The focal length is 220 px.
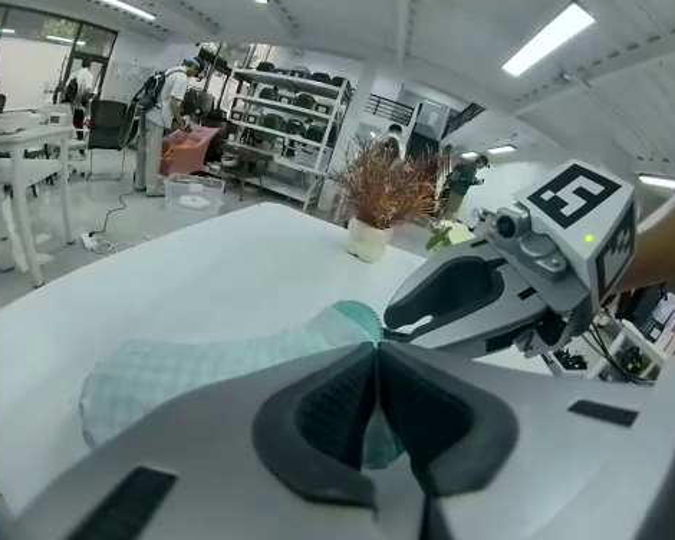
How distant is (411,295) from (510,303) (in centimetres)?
7.3

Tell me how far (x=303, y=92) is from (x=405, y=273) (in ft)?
12.451

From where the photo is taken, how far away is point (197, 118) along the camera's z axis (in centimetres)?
269.6

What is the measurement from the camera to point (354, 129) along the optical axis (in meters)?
2.931

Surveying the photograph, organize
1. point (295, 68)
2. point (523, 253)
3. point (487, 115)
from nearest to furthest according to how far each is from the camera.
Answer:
point (523, 253), point (295, 68), point (487, 115)

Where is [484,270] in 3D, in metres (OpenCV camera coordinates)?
(0.117, 0.003, 0.149)

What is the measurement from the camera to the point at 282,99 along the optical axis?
275.2 cm

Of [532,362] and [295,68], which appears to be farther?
[295,68]

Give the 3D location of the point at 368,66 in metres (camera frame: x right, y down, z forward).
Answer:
(0.362, -3.075, 2.427)

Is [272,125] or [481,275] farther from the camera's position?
[272,125]

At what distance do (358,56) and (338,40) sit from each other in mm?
455

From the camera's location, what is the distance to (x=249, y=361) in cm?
20.4

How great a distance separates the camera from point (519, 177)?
3.373 m

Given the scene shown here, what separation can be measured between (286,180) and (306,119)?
3.744ft

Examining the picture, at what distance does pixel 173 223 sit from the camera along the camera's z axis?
5.712 feet

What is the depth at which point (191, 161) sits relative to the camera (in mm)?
2211

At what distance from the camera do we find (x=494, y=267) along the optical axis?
0.141m

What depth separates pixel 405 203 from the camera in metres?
0.384

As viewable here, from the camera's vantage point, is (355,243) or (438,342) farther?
(355,243)

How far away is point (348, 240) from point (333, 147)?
322.1cm

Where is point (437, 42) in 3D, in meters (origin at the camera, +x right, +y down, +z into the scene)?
(1.165, -2.875, 1.656)

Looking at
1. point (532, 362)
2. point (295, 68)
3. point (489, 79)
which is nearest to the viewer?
point (532, 362)

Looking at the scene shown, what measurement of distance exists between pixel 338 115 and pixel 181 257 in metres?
3.444
